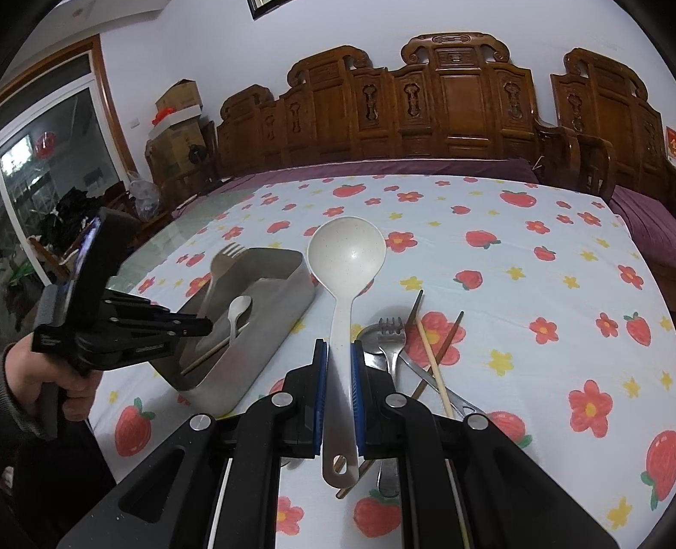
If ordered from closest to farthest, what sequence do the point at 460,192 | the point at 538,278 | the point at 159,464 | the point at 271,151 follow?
1. the point at 159,464
2. the point at 538,278
3. the point at 460,192
4. the point at 271,151

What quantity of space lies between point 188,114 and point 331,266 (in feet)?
7.22

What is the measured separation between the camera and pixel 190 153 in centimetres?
158.2

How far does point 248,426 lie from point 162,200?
6.948 ft

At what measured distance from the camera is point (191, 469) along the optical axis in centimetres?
4.4

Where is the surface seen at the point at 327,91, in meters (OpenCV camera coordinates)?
(-0.060, -1.016, 1.211)

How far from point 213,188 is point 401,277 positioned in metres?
1.74

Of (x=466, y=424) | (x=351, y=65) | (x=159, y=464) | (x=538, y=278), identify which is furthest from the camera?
(x=351, y=65)

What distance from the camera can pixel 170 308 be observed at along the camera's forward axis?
39.2 centimetres

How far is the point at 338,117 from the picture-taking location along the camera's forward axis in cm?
125.7

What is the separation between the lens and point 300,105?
1.33m

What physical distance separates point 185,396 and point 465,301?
0.973 ft

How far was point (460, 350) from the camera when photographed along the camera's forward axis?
0.22 meters

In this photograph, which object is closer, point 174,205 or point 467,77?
point 467,77

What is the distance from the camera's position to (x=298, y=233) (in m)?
0.48

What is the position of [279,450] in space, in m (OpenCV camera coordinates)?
(-0.017, 0.050, 0.063)

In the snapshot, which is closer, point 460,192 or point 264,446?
point 264,446

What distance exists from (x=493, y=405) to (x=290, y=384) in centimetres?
17.6

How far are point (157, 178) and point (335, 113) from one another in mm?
1541

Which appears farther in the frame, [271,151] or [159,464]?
[271,151]

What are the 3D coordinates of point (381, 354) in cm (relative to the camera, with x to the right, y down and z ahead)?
(4.0, 7.2, 22.8)

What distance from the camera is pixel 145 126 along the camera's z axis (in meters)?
1.58

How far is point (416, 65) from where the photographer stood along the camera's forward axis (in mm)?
930
